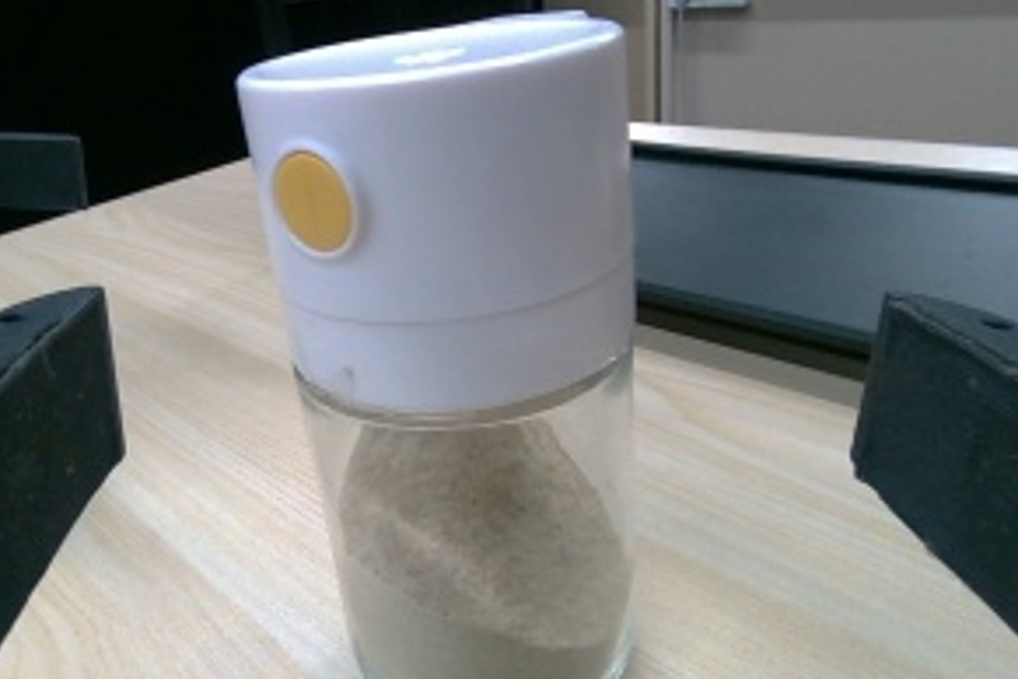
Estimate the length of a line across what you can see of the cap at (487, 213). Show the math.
Real size: about 5.4 cm
Edge pixels: (272, 248), (628, 191)
Size in pixels = sqrt((628 - 272)^2 + (248 - 191)^2) = 361 px
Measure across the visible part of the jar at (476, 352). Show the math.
Real size: about 5.4 cm
Edge pixels: (294, 366), (629, 342)
Size in pixels = sqrt((629 - 294)^2 + (366 - 342)^2) = 336 px
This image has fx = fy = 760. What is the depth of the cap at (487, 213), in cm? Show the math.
Distance = focal length * real size / size in pixels = 760 * 5.4 / 361 = 11.4 cm
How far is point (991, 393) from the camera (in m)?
0.07
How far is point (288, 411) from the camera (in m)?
0.27
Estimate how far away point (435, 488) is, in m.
0.12
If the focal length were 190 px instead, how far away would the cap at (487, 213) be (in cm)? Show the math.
Distance = focal length * real size / size in pixels = 190 * 5.4 / 361 = 2.8 cm
